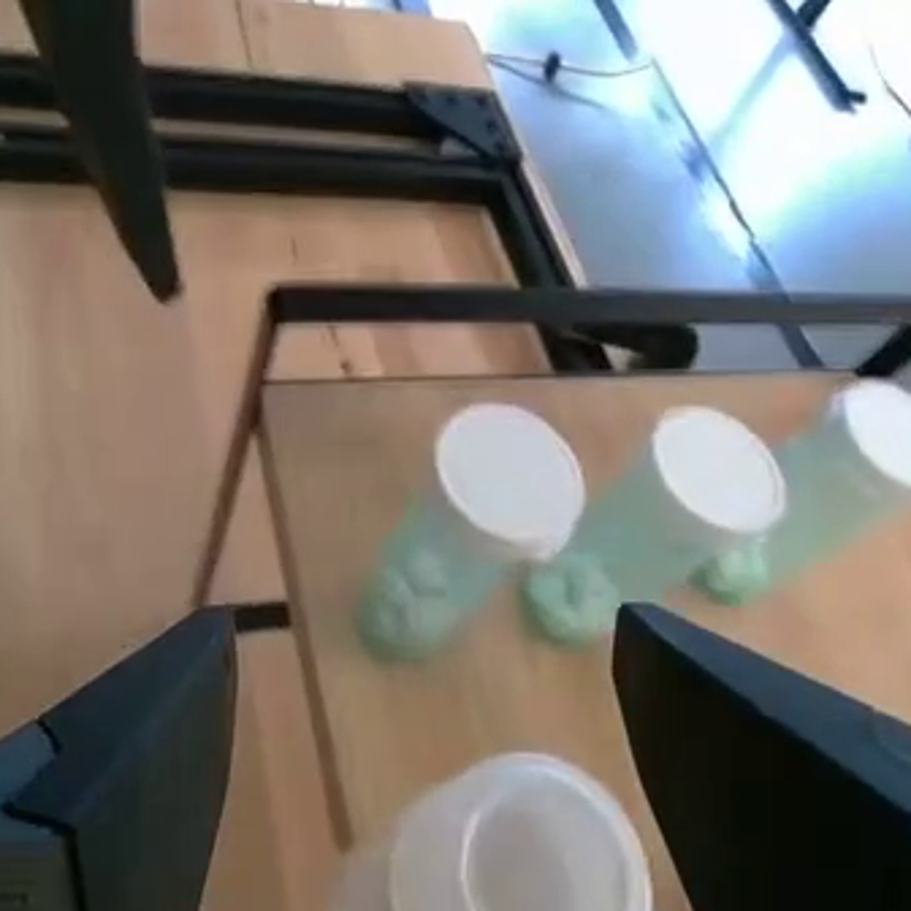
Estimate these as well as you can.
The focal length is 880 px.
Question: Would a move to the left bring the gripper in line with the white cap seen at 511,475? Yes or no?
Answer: No

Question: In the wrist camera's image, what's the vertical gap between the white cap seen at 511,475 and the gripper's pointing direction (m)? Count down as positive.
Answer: -0.008

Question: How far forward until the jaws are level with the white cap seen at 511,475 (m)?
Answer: 0.039

